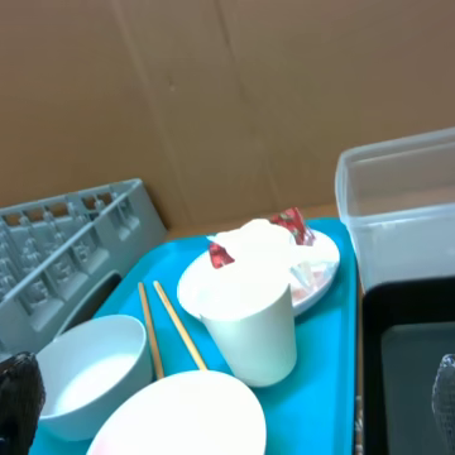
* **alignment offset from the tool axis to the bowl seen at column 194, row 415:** Left 3.3 cm / down 18.8 cm.
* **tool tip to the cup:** 21.4 cm.
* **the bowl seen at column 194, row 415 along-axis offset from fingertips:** 15.0 cm.
